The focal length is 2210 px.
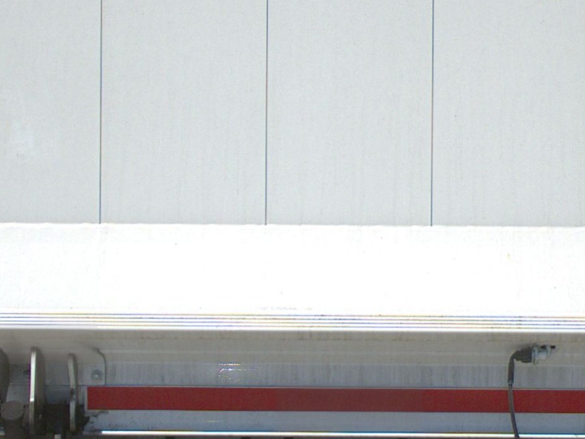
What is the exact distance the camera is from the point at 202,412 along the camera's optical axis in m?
4.64

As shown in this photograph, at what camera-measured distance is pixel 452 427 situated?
182 inches

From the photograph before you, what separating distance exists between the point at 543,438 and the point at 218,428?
69cm

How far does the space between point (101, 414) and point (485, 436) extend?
2.65 ft

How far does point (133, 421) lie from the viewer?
4.64 m

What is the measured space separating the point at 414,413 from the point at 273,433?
366mm

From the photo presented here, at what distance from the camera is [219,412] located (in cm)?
464

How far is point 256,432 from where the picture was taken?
15.3ft

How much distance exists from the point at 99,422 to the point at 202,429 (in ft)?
0.70

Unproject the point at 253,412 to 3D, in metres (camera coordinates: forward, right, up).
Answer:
(4.64, -0.08, -0.40)

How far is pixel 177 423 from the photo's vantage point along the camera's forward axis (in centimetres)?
468

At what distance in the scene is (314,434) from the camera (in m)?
4.84

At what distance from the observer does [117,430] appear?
4.64 meters

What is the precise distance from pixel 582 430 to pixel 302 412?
59 centimetres

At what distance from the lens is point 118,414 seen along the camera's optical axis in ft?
15.2

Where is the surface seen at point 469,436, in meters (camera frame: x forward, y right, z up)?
(4.61, 0.37, -0.45)

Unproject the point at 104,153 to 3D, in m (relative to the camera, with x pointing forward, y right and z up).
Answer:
(4.88, -0.41, 0.14)
